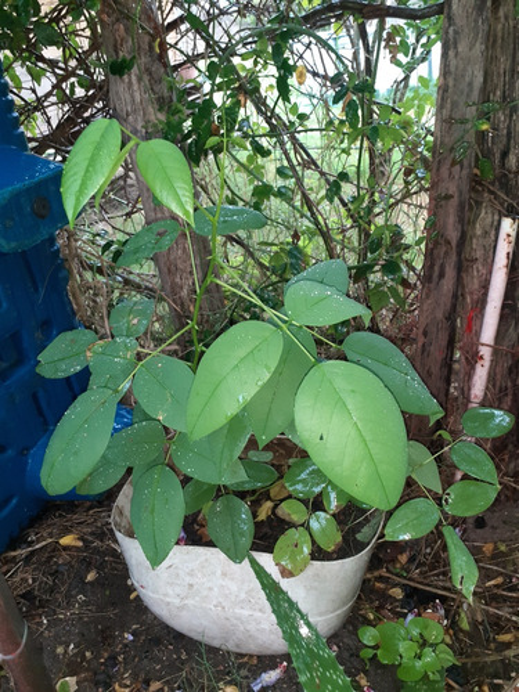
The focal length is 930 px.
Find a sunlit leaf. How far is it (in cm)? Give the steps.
Position in the image: (353, 432)
Edge pixels: (319, 364), (393, 505)
Apparent size = sqrt((393 - 319)^2 + (505 - 364)^2) = 159 px
Real size ≈ 15.0 cm
Distance from the camera = focal length * real size / apparent size = 930 * 15.0 / 159 = 87.7 cm
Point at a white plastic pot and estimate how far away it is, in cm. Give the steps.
Position in the image: (234, 591)
Edge pixels: (129, 569), (350, 608)
Apparent size = sqrt((350 - 129)^2 + (608 - 569)^2) = 224 px
Real size ≈ 31.9 cm
Distance from the camera = focal length * real size / apparent size = 930 * 31.9 / 224 = 132.4 cm
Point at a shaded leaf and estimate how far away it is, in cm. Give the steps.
Position in the image: (157, 512)
Edge pixels: (155, 566), (159, 465)
Apparent size = sqrt((159 - 155)^2 + (566 - 465)^2) = 101 px
Real size ≈ 12.1 cm
Distance from the camera = focal length * real size / apparent size = 930 * 12.1 / 101 = 111.4 cm
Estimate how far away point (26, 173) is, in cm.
131.6
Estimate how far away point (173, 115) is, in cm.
145.9
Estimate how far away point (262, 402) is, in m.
1.01
